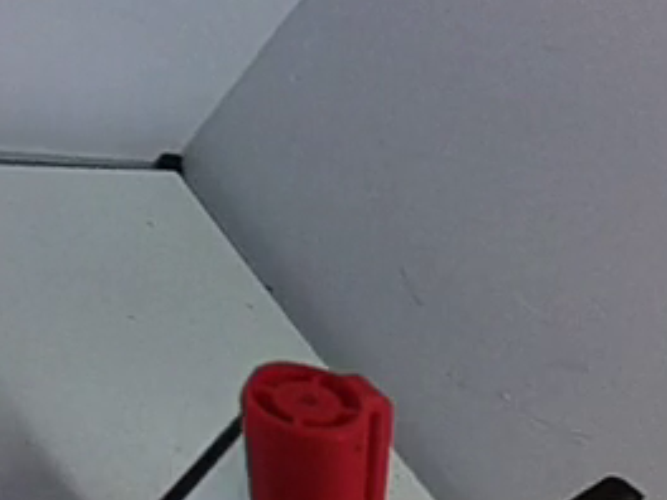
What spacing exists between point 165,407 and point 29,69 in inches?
12.56

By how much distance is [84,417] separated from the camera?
0.593 m

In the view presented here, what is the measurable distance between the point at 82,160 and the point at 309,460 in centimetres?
82.5

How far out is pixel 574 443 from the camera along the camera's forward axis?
2.518 feet

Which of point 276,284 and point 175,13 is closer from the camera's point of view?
point 175,13

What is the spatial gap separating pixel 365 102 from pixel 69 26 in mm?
308

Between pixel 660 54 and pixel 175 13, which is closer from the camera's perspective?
pixel 660 54

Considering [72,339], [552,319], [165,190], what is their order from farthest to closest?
1. [165,190]
2. [552,319]
3. [72,339]

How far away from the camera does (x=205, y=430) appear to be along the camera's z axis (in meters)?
0.670

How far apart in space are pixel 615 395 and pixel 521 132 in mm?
258

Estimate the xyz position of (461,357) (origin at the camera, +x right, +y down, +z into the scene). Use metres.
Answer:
(0.122, 0.104, 0.821)

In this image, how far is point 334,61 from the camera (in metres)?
0.879

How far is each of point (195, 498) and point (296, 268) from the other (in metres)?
0.577

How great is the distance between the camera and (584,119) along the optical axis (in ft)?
2.472

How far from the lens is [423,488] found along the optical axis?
0.804 m

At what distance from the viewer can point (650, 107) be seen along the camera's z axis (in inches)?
28.46

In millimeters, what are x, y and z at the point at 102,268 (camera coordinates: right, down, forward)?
(-201, 18, 732)

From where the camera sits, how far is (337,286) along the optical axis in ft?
2.898

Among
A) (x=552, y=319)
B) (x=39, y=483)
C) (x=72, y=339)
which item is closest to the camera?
(x=39, y=483)

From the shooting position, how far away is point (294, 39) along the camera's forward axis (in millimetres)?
901

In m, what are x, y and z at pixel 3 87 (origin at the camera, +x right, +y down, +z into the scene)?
(-0.292, -0.140, 0.713)

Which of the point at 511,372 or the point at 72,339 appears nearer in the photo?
the point at 72,339

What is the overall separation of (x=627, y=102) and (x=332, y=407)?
2.358 feet
